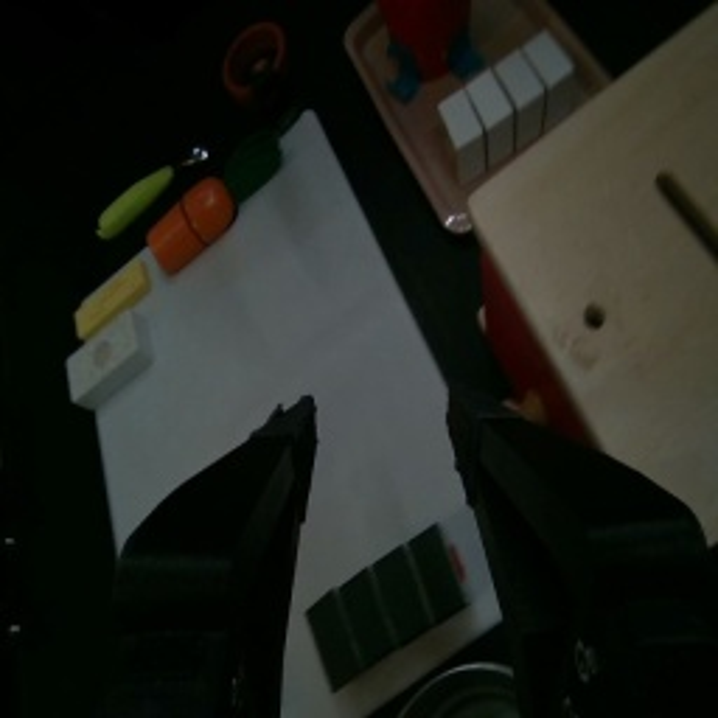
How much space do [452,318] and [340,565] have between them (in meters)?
0.150

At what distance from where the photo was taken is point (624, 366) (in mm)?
175

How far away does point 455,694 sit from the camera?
247 mm

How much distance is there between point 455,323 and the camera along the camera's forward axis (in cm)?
31.6

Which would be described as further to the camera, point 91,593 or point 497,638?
point 91,593

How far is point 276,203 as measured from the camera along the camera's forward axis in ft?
1.316

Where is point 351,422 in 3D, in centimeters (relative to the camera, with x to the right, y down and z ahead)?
(-0.7, 3.5, 31.7)

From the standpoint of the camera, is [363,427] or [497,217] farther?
[363,427]

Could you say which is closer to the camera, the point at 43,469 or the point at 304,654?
the point at 304,654

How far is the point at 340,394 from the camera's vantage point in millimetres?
326

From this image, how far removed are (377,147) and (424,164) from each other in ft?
0.157

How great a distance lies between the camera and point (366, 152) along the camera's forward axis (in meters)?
0.389

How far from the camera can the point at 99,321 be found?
1.331 feet

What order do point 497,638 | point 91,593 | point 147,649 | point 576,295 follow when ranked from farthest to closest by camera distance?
point 91,593, point 497,638, point 576,295, point 147,649

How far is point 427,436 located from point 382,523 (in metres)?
0.053

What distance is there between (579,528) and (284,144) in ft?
1.323

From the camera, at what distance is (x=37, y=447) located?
393mm

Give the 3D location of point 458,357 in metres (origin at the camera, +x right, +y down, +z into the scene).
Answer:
(0.068, 0.000, 0.308)

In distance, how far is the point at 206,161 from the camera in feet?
1.458

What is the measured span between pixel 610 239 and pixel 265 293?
0.264 metres

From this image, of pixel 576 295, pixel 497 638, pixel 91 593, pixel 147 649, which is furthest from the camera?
pixel 91 593

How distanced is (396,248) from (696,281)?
8.21 inches

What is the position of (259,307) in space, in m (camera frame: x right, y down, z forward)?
(-0.086, -0.031, 0.371)
